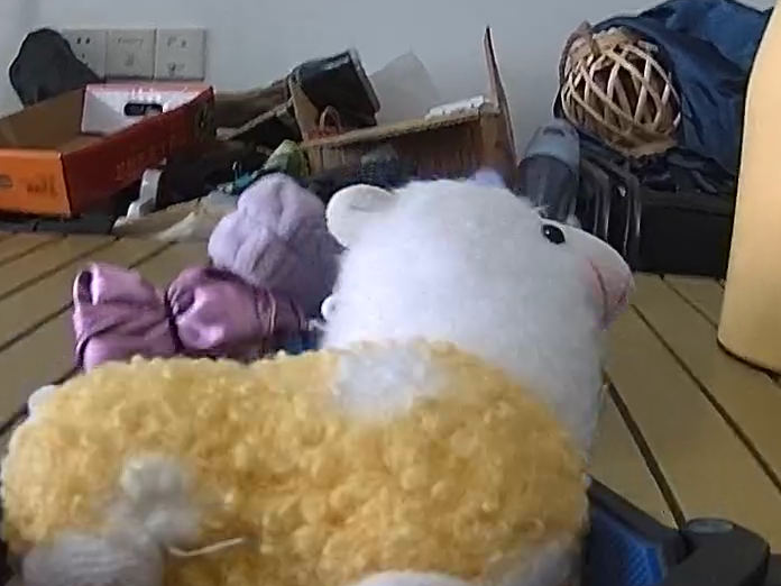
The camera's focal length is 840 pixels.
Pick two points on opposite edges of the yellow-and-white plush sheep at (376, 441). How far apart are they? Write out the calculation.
Real span ~ 8.0 cm
Edge pixels: (18, 430), (587, 449)
Apparent span = sqrt((587 - 18)**2 + (449 - 430)**2) = 569 px
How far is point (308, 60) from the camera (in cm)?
131.2
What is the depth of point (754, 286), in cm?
47.8
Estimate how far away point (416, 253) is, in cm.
14.2
